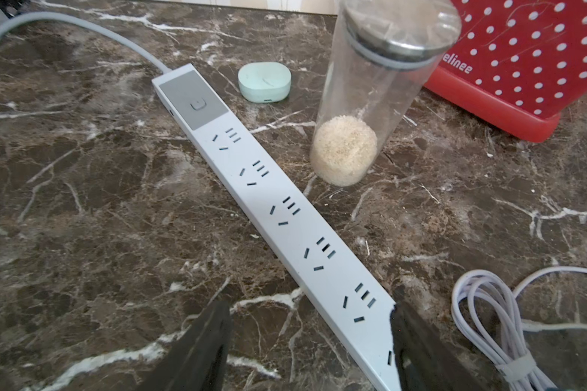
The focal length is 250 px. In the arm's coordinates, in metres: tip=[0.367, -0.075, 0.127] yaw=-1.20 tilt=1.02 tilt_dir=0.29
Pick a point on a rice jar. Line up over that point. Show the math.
Rice jar: at (344, 150)
Going straight down, the gripper lands at: (289, 324)
Gap right in the picture: about 0.038 m
Gap up in the picture: about 0.117 m
Picture right, in the arm's axes = (cos(yaw), sin(yaw)) = (cos(-1.20), sin(-1.20)) = (0.362, -0.932)
Picture up, in the arm's axes = (-sin(yaw), cos(yaw)) = (0.932, 0.362)
Move = gap right * picture right + gap up * picture up = 0.038 * (0.362, -0.932) + 0.117 * (0.932, 0.362) = (0.123, 0.007) m
Goal = tip + move = (0.367, -0.075) + (0.123, 0.007) = (0.490, -0.068) m
Length of the move = sqrt(0.123^2 + 0.007^2) = 0.123 m
Already lined up (within 0.02 m)? 0.123 >= 0.02, so no
